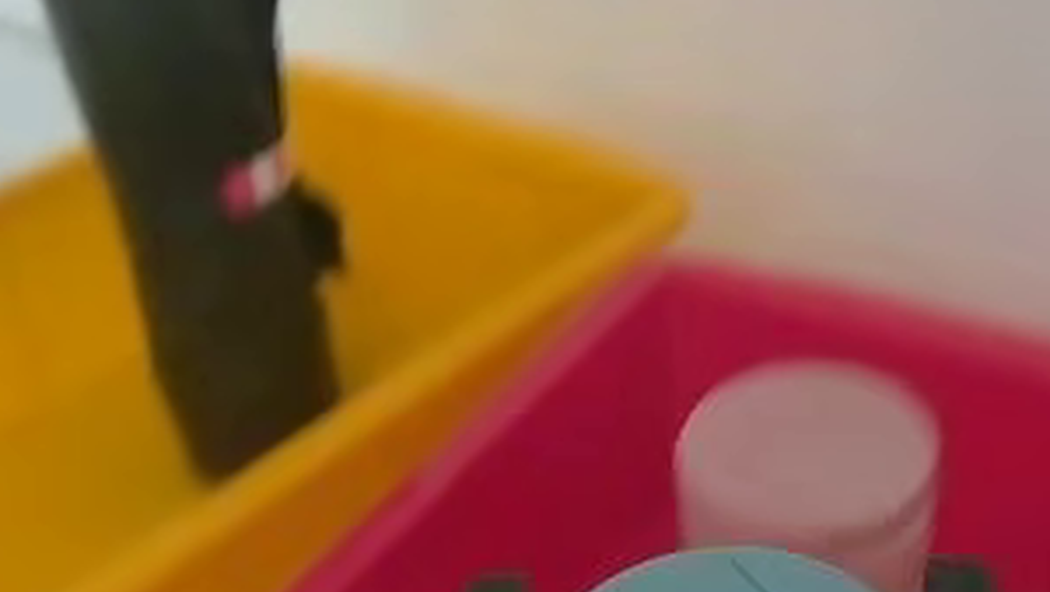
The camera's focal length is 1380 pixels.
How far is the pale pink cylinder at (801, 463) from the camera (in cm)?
26.4
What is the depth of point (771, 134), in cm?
43.0
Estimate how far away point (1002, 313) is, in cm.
41.0
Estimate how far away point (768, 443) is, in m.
0.264
